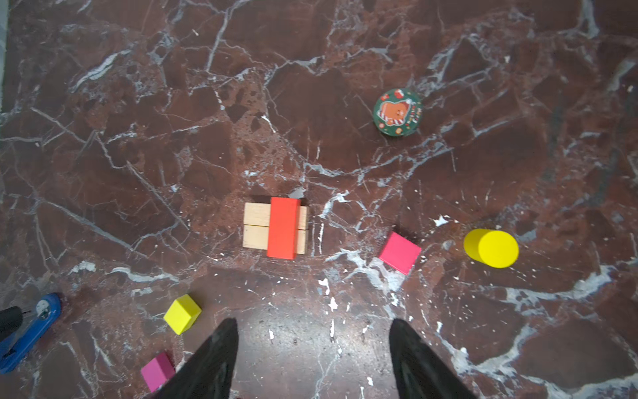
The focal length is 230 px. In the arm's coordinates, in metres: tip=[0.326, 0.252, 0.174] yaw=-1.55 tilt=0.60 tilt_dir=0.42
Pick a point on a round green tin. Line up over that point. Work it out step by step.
Round green tin: at (397, 112)
Going straight down, the gripper lands at: (345, 260)
Offset right in the picture ≈ 0.058 m
Offset up in the picture ≈ 0.149 m
Picture right, in the arm's axes = (cos(yaw), sin(yaw)) = (cos(-1.55), sin(-1.55)) = (0.021, -1.000)
Picture up, in the arm's axes = (-sin(yaw), cos(yaw)) = (1.000, 0.021)
Move = offset right · picture right + offset up · picture up = 0.058 · (0.021, -1.000) + 0.149 · (1.000, 0.021) = (0.150, -0.055) m
New position = tip + move = (0.326, 0.252) + (0.150, -0.055) = (0.476, 0.197) m
Length of the move = √(0.150² + (-0.055)²) = 0.160 m
Lined up before moving (within 0.02 m)? 0.160 ≥ 0.02, so no
